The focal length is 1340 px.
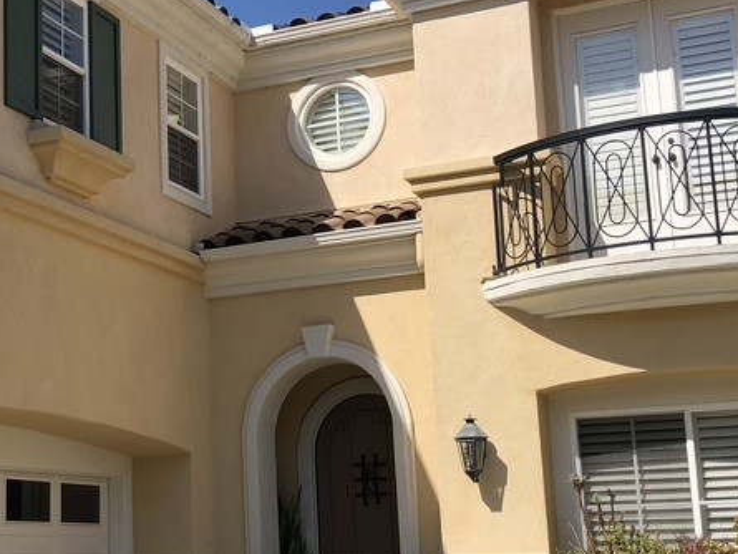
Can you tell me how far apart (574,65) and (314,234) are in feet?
9.30

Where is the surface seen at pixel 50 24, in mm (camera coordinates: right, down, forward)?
(-2784, -2220, 11549)

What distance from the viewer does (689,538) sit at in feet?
36.6

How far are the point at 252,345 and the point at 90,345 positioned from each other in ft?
7.40

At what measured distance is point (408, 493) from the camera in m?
12.3

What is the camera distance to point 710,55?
39.9ft

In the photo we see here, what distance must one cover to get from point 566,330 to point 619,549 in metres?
1.83

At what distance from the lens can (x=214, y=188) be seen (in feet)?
46.1

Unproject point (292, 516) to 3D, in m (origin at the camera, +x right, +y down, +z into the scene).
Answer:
(-0.76, 2.40, 13.36)

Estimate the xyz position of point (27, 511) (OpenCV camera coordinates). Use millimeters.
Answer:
(-2978, 2054, 11441)

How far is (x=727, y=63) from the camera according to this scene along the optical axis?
1210 centimetres

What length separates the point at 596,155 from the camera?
11688 mm

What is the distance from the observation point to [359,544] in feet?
45.1

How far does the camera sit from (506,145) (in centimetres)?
1205

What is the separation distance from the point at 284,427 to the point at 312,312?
1473mm

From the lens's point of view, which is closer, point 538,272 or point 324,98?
point 538,272

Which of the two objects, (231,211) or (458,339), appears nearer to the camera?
(458,339)

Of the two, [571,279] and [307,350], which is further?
[307,350]

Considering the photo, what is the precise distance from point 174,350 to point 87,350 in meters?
1.58

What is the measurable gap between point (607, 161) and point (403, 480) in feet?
11.0

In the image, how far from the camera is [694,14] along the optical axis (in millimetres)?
12266
